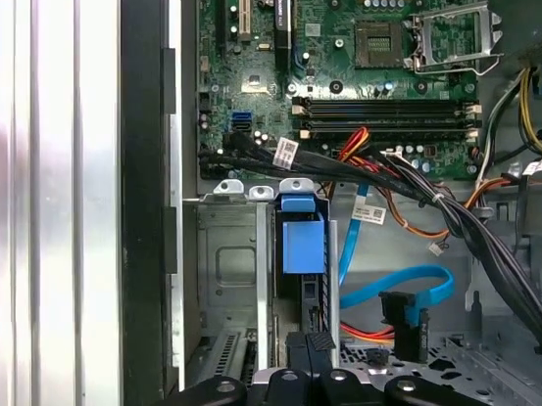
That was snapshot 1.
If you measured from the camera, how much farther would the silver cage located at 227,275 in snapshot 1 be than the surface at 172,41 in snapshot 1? Approx. 6 in.
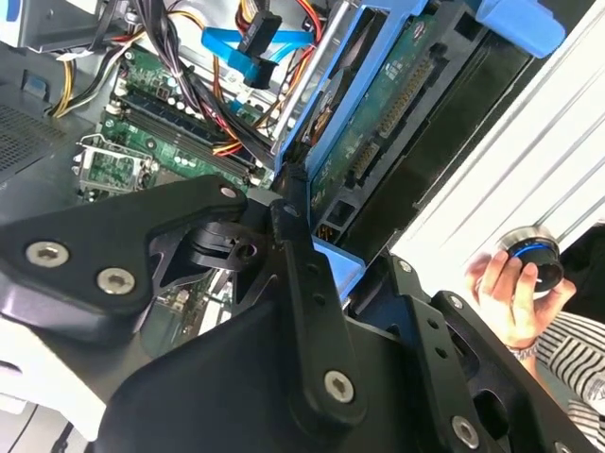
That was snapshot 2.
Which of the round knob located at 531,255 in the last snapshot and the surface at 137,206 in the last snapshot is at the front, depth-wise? The surface at 137,206 in the last snapshot.
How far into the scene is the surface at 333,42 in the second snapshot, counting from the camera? Approx. 8 in.
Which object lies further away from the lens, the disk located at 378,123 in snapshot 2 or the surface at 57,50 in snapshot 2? The surface at 57,50 in snapshot 2.
